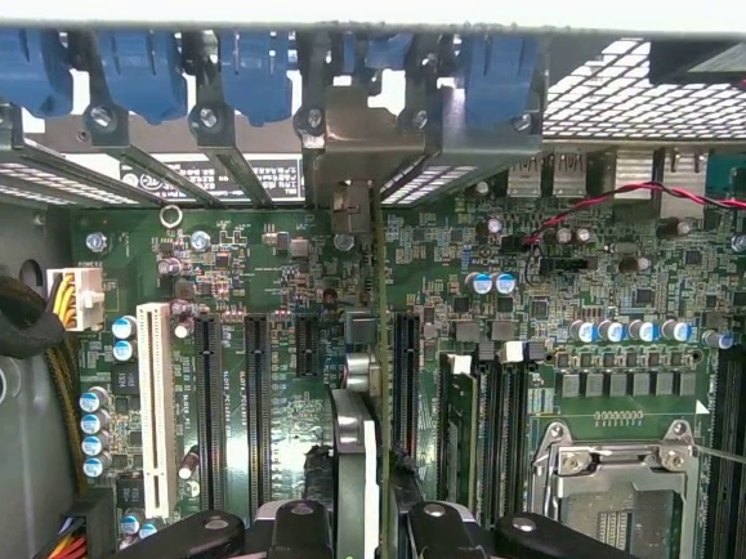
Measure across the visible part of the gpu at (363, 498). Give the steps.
Actual span: about 1.1 cm
Edge pixels: (337, 500), (379, 498)
Span in pixels = sqrt((379 - 337)^2 + (500 - 498)^2) = 42 px
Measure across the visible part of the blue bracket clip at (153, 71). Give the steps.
Actual span: about 1.2 cm
Edge pixels: (106, 81), (179, 67)
Span in pixels = sqrt((179 - 106)^2 + (81 - 67)^2) = 74 px
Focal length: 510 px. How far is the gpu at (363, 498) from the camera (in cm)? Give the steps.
Depth = focal length * actual span / span in pixels = 510 * 1.1 / 42 = 13.4 cm
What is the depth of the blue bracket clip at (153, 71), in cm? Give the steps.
Depth = focal length * actual span / span in pixels = 510 * 1.2 / 74 = 8.3 cm
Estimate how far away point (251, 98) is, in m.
0.090
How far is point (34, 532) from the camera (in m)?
0.189
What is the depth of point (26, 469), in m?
0.186
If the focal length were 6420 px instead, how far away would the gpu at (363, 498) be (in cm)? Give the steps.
Depth = focal length * actual span / span in pixels = 6420 * 1.1 / 42 = 168.1 cm
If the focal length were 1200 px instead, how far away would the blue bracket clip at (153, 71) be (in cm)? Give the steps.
Depth = focal length * actual span / span in pixels = 1200 * 1.2 / 74 = 19.5 cm
